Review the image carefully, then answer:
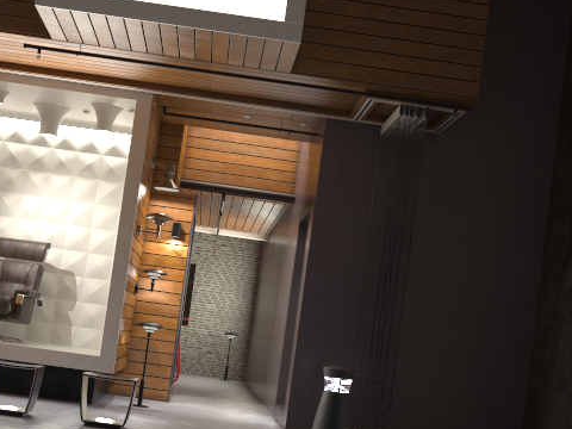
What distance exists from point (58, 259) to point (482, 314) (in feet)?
15.0

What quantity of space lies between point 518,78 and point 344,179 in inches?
78.3

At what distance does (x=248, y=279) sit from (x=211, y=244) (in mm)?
938

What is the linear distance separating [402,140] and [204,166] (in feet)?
14.7

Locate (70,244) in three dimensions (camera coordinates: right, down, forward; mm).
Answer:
(-2362, 333, 11497)

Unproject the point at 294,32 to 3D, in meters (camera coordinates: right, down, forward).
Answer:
(0.06, -1.35, 7.98)

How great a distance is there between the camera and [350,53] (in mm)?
8961

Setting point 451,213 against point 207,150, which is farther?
point 207,150

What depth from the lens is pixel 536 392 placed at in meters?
9.90

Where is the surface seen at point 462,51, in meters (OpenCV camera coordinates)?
(1.48, -1.36, 9.04)

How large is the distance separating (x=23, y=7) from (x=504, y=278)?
5.12 meters

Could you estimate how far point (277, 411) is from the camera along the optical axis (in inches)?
439

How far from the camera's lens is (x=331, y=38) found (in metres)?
8.96

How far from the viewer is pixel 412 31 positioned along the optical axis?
29.6 feet

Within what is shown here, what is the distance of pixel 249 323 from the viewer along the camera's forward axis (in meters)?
19.4

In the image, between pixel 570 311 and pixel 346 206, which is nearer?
pixel 570 311

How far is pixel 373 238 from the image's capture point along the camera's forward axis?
9645 millimetres

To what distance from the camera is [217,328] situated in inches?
762

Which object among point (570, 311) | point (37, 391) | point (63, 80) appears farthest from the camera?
point (63, 80)

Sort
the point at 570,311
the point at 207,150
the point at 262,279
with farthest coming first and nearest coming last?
the point at 262,279 > the point at 207,150 > the point at 570,311

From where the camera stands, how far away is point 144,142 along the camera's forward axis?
10005 mm

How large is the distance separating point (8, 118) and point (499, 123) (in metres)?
5.27

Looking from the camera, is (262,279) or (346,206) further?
(262,279)
